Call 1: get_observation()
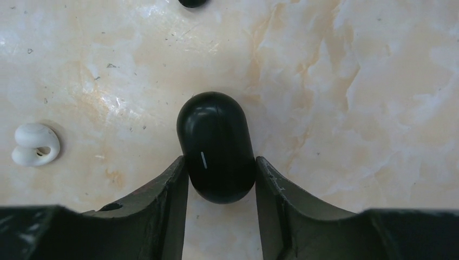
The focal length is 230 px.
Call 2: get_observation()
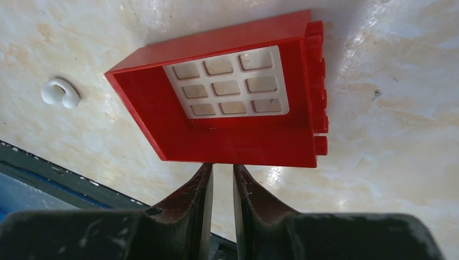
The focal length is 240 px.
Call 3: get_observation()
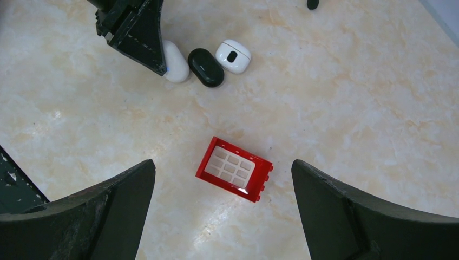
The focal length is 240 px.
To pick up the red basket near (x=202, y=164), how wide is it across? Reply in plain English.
Close to 6.6cm.
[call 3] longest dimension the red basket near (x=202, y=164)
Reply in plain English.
Around 9.9cm long.
